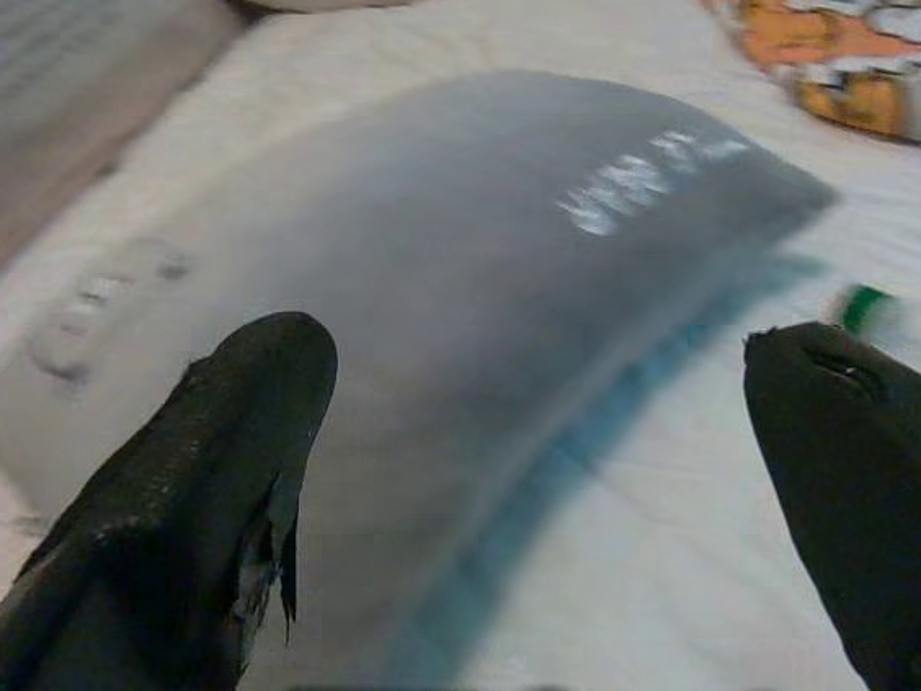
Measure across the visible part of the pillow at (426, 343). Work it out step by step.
Actual span: about 18.8 cm
Opposite edges: (243, 170), (539, 449)
Span in pixels = sqrt((539 - 243)^2 + (449 - 170)^2) = 407 px
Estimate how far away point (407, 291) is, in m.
0.246
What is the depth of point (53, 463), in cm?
25.4
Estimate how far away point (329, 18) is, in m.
1.020
